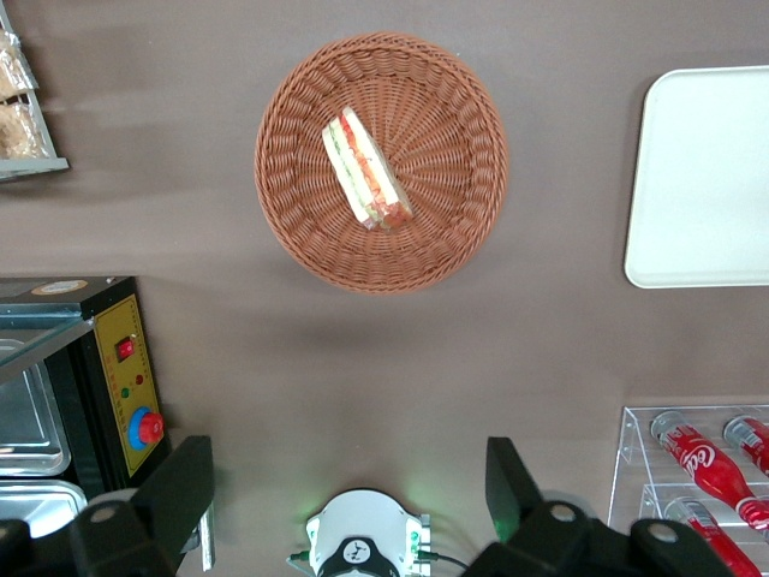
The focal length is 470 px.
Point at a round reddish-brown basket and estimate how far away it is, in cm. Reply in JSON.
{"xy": [300, 228], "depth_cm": 59.0}
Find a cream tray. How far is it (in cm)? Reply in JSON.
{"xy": [709, 179], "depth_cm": 57.8}
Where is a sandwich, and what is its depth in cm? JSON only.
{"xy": [367, 174], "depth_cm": 49.4}
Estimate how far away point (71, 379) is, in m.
0.538
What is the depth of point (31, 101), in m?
0.561
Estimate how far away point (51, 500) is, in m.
0.593
